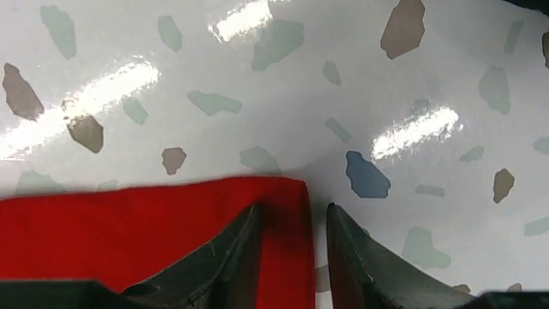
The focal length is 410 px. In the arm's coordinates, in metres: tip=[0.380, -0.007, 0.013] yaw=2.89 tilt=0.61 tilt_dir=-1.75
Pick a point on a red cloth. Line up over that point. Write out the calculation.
Red cloth: at (117, 237)
Going straight down, the gripper lands at: (293, 214)
Offset right in the picture ≈ -0.068 m
Offset up in the picture ≈ -0.011 m
Picture right, in the arm's axes = (cos(yaw), sin(yaw)) = (cos(2.89), sin(2.89)) = (-0.969, 0.249)
Picture up, in the arm's axes = (-sin(yaw), cos(yaw)) = (-0.249, -0.969)
Move = offset right × picture right + offset up × picture up = -0.068 × (-0.969, 0.249) + (-0.011) × (-0.249, -0.969) = (0.069, -0.006) m
Goal = tip + move = (0.380, -0.007) + (0.069, -0.006) = (0.449, -0.013) m
Distance to move = √(0.069² + (-0.006)²) = 0.069 m
Lined up before the move (within 0.02 m)? 0.069 ≥ 0.02, so no
